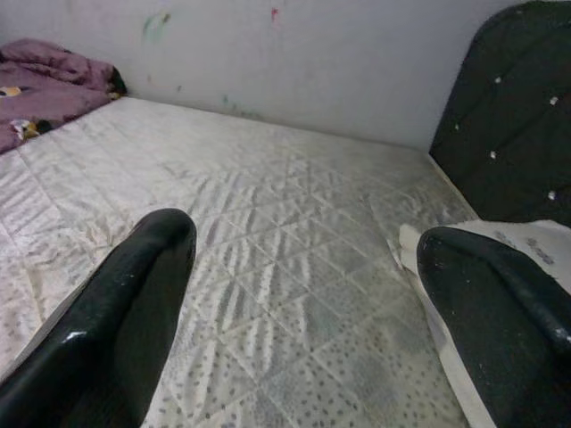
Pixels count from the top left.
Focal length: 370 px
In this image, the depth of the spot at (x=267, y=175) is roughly 1049 millimeters.
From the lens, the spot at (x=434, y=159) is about 1405 millimeters away.
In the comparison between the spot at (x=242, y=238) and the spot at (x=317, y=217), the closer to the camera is the spot at (x=242, y=238).
